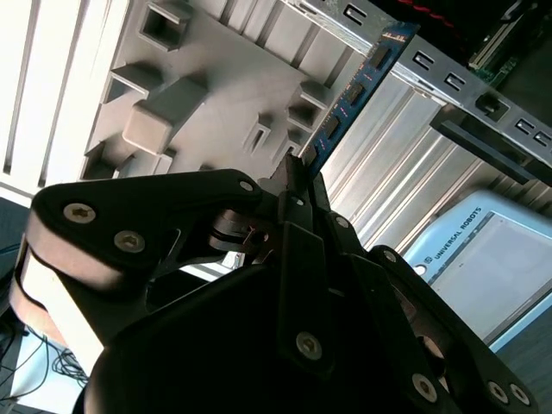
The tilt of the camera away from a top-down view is 31 deg.
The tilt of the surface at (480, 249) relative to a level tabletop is 6 deg.
